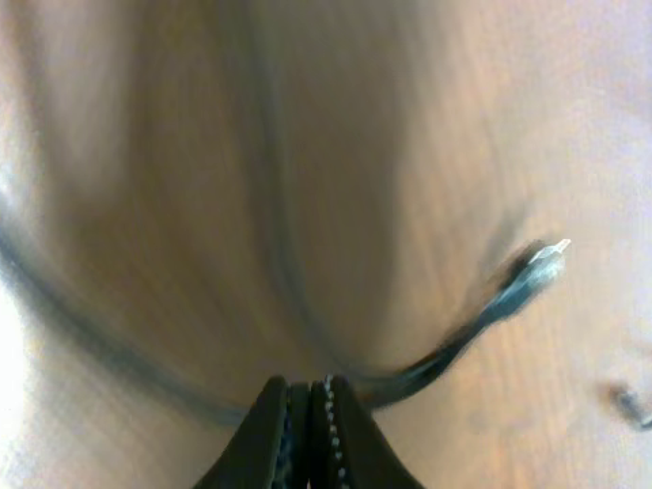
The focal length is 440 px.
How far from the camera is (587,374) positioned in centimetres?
29.2

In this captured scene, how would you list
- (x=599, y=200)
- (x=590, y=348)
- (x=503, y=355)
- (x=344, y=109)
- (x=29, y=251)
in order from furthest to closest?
(x=590, y=348), (x=599, y=200), (x=503, y=355), (x=344, y=109), (x=29, y=251)

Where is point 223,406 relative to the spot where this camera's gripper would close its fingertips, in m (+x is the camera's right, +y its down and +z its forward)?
(-0.028, 0.019, 0.046)

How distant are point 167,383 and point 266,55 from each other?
0.10m

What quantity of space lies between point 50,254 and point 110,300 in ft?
0.06

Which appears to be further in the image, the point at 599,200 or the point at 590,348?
the point at 590,348

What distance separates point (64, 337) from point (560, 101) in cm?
22.4

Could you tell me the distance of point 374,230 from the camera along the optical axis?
162 mm

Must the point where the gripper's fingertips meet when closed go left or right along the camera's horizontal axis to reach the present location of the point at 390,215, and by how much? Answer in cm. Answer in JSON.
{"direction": "right", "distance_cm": 2.8}

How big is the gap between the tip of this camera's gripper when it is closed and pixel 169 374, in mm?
54

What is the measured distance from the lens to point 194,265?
0.13 meters

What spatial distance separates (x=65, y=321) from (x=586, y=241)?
0.26 metres

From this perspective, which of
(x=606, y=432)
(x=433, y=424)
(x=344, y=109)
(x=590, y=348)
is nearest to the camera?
(x=344, y=109)

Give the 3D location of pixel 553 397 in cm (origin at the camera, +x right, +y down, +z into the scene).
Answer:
(13.7, 9.3, 27.1)

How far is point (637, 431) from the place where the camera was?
37.0cm

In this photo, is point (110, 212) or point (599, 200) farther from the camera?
point (599, 200)

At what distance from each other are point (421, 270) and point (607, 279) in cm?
16.9

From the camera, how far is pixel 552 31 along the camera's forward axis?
19.8cm

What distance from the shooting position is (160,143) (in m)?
0.11

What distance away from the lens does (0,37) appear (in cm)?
9.1

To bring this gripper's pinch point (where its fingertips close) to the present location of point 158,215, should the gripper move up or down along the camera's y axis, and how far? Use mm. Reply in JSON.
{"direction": "up", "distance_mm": 42}

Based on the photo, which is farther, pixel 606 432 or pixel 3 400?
pixel 606 432

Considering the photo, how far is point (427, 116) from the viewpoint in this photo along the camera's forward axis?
0.17 meters

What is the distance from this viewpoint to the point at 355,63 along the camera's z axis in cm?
14.3

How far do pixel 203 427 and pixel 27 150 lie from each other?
9.4 cm

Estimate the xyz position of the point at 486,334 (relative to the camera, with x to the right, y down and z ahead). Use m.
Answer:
(0.078, 0.044, 0.217)

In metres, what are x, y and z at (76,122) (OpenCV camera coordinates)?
(-0.060, -0.029, 0.102)
